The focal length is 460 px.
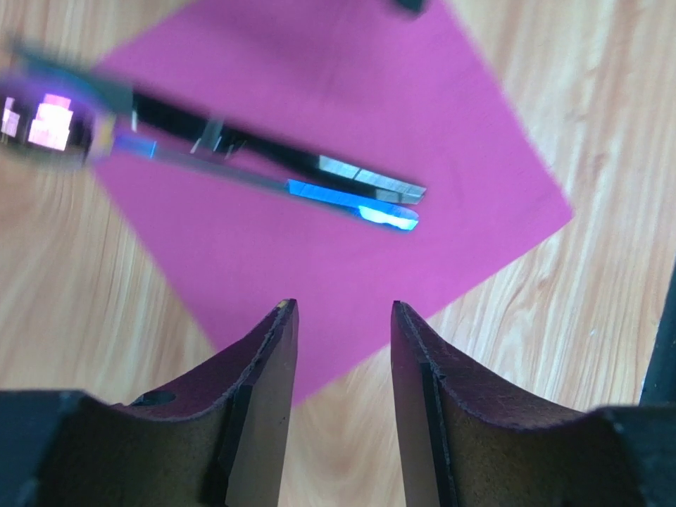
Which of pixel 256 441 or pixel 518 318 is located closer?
pixel 256 441

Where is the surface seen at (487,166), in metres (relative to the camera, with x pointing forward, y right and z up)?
(0.243, 0.080, 0.047)

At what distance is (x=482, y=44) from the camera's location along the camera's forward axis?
0.240 m

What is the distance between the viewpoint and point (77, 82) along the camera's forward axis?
0.224m

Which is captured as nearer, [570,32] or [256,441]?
[256,441]

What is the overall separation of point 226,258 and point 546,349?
0.183m

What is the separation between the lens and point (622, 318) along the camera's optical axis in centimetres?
25.4

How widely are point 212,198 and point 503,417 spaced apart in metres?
0.201

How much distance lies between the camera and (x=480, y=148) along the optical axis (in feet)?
0.796

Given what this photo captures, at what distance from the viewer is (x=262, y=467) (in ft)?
0.291

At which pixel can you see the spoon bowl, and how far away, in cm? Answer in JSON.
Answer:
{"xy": [37, 119], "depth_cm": 20.4}

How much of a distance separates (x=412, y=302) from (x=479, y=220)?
2.25 inches

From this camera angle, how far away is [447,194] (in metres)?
0.243

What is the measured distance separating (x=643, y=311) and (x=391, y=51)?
0.202m

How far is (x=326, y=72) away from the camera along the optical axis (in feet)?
0.774

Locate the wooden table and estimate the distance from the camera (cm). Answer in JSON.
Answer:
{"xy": [620, 211], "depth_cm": 25.0}

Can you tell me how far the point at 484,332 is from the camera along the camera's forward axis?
24.9 centimetres

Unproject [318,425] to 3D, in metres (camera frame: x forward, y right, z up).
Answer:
(0.247, -0.010, -0.094)

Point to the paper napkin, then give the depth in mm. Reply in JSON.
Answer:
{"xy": [334, 95], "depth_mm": 237}

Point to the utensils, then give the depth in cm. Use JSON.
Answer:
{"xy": [241, 174], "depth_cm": 23.6}
